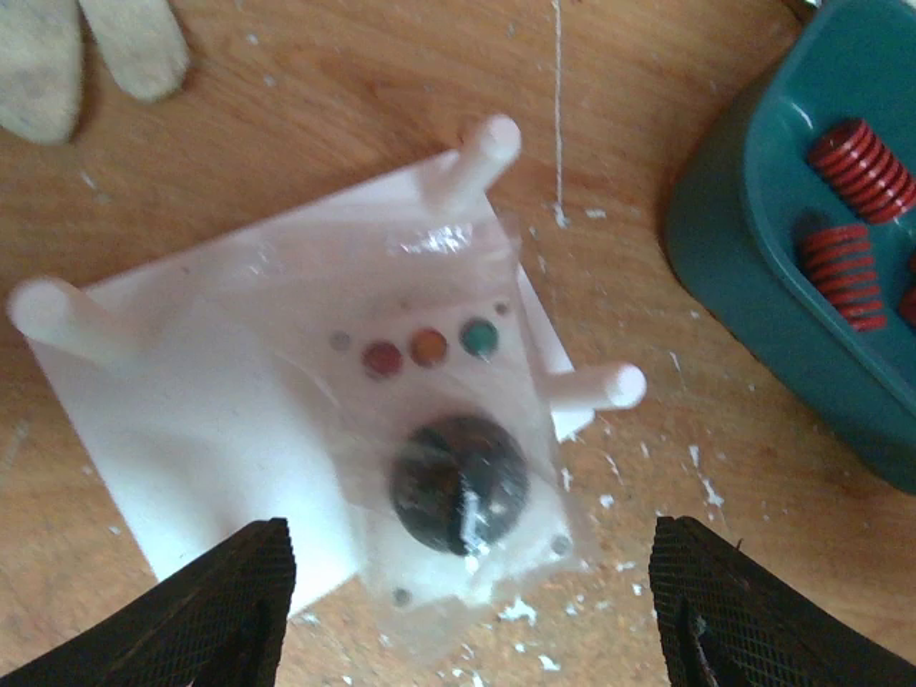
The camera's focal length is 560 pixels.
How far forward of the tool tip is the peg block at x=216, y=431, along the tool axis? 7.5 centimetres.
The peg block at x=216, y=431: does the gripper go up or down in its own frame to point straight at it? Down.
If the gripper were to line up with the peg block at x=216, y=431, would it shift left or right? Left.
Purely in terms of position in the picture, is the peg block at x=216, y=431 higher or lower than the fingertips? Higher.
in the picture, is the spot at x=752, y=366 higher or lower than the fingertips Higher.
